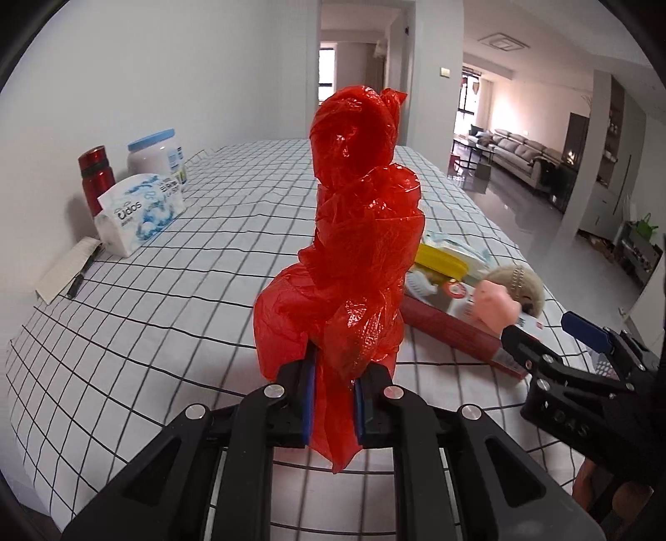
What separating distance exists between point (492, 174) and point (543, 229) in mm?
1973

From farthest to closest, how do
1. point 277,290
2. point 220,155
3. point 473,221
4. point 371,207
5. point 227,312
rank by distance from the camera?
point 220,155, point 473,221, point 227,312, point 277,290, point 371,207

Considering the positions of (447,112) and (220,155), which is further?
(447,112)

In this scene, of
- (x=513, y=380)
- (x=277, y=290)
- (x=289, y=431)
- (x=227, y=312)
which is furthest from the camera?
(x=227, y=312)

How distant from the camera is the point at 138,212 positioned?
1.000 feet

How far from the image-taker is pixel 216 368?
190mm

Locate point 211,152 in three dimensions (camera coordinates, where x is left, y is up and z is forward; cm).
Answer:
(47.9, 49.2, 83.0)

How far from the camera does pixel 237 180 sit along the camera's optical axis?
0.542m

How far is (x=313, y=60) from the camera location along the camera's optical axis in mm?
1498

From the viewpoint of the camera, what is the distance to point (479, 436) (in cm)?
5.2

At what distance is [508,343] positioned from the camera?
5.39 inches

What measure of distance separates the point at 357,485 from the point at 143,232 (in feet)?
1.430

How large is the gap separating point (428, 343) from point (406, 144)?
2.145 meters

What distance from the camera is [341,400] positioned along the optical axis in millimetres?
92

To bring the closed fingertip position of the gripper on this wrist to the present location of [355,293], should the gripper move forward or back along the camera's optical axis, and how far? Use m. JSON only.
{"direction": "back", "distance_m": 0.034}

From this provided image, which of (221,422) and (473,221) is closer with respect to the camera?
(221,422)

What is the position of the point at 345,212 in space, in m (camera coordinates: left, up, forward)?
(-0.004, 0.023, 0.088)

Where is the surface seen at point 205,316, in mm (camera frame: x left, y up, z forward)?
(130, -38, 233)

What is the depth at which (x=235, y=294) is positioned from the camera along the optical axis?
0.847 ft

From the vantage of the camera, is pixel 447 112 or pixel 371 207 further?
pixel 447 112

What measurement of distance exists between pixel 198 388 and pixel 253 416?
150 mm

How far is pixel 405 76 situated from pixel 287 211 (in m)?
2.165

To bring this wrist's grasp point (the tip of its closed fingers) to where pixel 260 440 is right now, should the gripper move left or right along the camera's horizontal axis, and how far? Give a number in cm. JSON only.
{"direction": "left", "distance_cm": 1.9}

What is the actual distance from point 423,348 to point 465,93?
7.275 m

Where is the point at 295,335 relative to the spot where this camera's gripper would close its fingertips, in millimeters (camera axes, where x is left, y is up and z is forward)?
(16, 11, -28)

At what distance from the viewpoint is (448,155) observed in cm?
191.3

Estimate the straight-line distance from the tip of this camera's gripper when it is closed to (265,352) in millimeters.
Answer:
35
